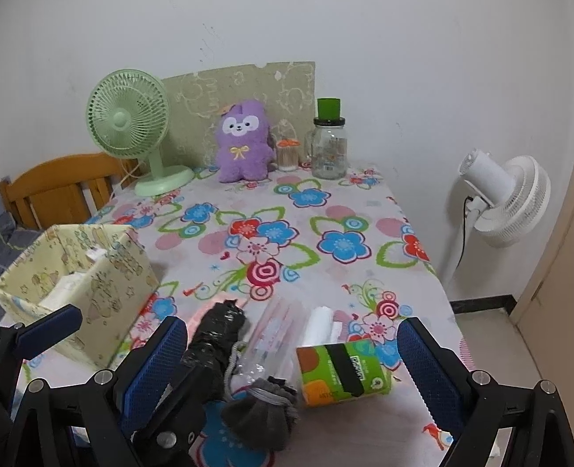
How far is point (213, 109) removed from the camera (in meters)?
0.678

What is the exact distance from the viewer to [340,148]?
1.921 ft

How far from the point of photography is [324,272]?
35.0 cm

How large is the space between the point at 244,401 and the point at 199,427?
10.8 cm

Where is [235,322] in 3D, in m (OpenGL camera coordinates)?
(-0.051, -0.086, -0.252)

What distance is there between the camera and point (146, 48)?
566mm

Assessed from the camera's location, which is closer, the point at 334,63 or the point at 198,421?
the point at 198,421

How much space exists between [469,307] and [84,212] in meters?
1.732

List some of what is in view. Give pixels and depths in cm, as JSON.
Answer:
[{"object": "flowered table", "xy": [338, 216], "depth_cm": 47.2}]

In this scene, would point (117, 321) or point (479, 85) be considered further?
point (479, 85)

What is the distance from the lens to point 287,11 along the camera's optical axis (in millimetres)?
522

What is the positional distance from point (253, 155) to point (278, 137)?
0.145 metres

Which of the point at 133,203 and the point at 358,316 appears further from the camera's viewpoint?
the point at 133,203

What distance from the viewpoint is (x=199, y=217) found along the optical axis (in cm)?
49.7

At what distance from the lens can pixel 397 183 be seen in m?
0.763

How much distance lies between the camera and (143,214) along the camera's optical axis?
0.532 metres

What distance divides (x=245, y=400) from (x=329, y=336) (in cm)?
10.7

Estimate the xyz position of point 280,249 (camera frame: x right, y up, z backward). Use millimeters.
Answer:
(-10, -23, -398)
